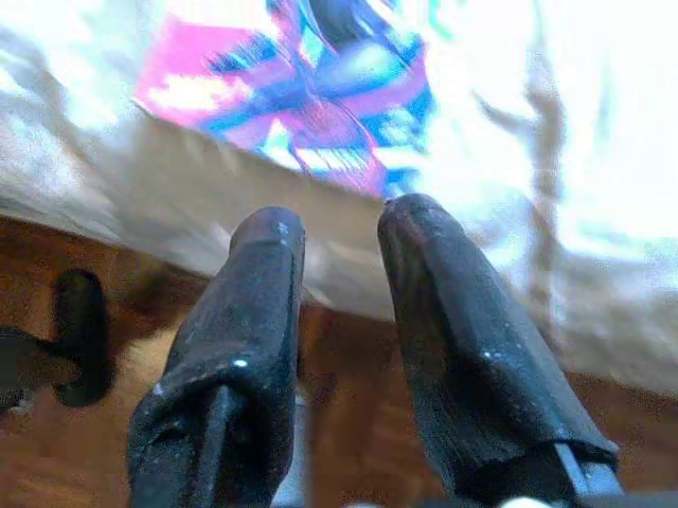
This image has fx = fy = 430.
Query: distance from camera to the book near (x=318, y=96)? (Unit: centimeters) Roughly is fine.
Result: 23 cm.
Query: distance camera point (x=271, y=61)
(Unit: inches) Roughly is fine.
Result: 9 in or so.
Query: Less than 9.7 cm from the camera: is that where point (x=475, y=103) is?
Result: No.
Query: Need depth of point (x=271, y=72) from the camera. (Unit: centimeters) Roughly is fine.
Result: 23 cm, roughly.
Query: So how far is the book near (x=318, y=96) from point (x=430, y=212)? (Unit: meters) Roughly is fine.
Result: Roughly 0.17 m.
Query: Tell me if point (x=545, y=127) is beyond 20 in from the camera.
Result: No.
